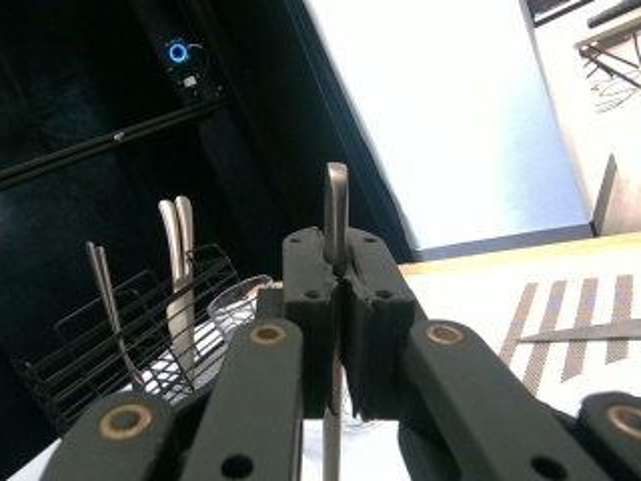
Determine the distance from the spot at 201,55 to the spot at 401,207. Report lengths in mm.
1118 millimeters

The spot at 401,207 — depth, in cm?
210.3 centimeters

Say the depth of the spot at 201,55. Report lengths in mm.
1512 millimeters

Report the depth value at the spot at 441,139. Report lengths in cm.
183.4 centimeters

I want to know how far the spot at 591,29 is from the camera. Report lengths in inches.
56.0 inches

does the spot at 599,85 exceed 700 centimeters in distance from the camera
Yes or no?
No

